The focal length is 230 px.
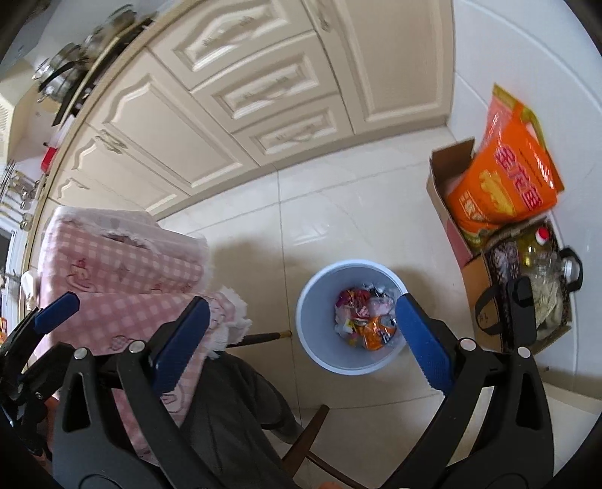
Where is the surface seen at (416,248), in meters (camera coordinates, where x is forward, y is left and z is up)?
(0.689, -0.367, -0.051)

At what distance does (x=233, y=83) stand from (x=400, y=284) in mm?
681

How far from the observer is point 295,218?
2.913 ft

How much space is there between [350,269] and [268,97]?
0.554 metres

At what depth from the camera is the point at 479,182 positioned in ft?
1.483

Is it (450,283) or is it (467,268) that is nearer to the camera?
(467,268)

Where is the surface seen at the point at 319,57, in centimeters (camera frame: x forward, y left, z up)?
(50.8, -4.5, 48.1)

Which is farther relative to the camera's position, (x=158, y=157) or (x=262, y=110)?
(x=158, y=157)

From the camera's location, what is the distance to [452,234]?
0.575m

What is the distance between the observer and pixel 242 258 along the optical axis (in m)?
0.915

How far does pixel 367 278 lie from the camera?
1.945 ft

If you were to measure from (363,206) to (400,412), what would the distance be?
0.723 meters

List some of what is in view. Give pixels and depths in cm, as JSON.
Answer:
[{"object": "round pale-blue plastic bin", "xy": [352, 316], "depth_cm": 63.6}]

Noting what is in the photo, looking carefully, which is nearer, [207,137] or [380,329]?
[380,329]

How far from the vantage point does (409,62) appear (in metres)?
0.508

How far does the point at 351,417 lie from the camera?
56.3 centimetres

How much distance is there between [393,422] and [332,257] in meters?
0.617

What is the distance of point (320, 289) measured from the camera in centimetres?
54.0
